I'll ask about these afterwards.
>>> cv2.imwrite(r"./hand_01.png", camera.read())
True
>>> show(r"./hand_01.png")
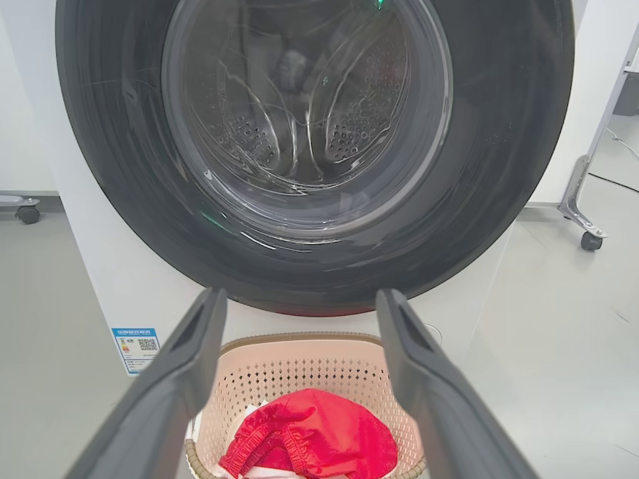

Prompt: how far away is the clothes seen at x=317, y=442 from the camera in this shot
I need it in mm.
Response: 420 millimeters or so.

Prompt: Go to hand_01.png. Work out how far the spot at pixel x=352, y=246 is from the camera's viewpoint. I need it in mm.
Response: About 449 millimeters.

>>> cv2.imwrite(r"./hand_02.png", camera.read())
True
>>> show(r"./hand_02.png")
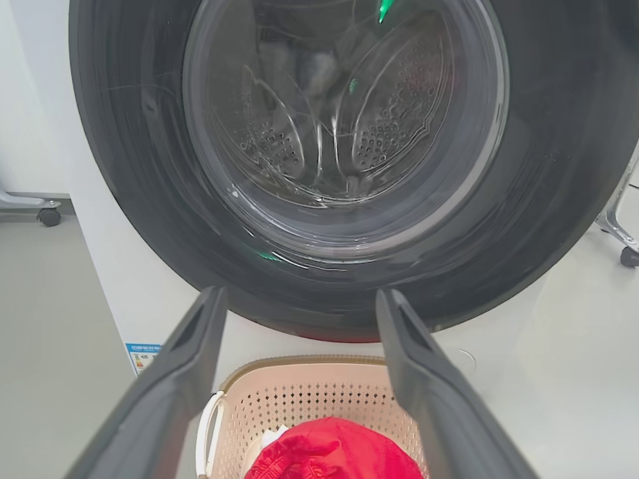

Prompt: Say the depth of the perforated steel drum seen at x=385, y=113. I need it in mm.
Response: Approximately 400 millimeters.

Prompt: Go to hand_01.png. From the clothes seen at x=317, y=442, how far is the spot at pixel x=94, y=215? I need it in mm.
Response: Roughly 372 millimeters.

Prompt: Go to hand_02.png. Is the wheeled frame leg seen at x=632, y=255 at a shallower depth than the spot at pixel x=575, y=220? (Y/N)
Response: N

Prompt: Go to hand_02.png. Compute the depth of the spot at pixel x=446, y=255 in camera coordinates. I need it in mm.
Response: 401 millimeters, roughly.

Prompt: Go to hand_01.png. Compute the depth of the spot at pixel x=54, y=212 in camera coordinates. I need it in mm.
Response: About 1113 millimeters.

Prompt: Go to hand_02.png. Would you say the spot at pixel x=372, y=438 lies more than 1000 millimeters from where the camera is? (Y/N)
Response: N

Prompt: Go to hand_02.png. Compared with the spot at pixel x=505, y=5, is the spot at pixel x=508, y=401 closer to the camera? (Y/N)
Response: N

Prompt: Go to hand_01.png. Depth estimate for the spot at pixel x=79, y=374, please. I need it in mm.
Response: About 613 millimeters from the camera.

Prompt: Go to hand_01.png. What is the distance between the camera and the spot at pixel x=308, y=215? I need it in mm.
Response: I'd say 478 millimeters.

